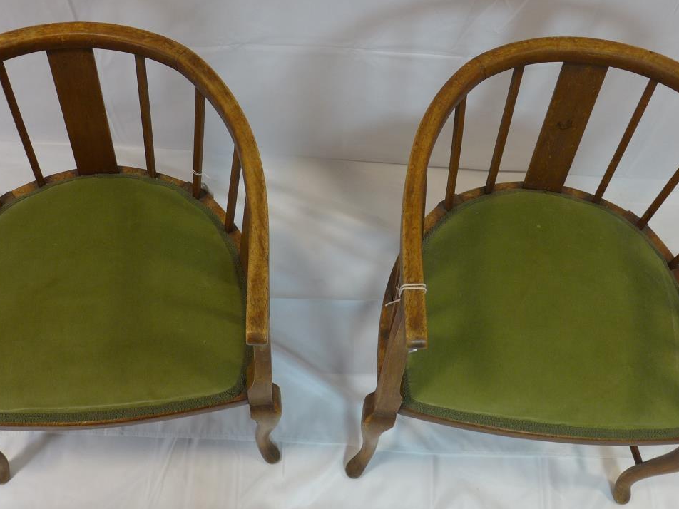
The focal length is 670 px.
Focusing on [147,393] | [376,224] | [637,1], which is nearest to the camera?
[147,393]

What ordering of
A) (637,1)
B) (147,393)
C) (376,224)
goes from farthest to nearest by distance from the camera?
(376,224), (637,1), (147,393)

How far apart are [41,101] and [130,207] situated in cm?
52

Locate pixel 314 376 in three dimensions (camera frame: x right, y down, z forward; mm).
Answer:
(-48, 239, 1311)

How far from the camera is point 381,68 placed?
1.26 meters

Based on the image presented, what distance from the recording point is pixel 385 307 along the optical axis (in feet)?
3.34

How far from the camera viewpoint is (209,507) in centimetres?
122

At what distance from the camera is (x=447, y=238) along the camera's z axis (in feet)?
3.38

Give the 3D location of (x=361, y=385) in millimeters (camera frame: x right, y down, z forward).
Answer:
(43, 257, 1316)

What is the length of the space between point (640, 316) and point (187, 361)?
66 centimetres

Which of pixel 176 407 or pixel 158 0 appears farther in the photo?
pixel 158 0

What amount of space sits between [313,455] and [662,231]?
0.91 meters

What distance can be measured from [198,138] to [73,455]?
667 millimetres

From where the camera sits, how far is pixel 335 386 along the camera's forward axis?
1307mm

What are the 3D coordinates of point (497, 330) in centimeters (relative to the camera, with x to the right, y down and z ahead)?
(22, 11, 96)

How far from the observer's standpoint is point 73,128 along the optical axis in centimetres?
103

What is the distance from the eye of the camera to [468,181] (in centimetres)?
152

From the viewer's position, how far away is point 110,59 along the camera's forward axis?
4.21 ft

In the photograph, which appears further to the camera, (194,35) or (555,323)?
(194,35)

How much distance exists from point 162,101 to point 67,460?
721 millimetres

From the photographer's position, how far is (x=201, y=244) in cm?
102

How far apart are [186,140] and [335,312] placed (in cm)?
51
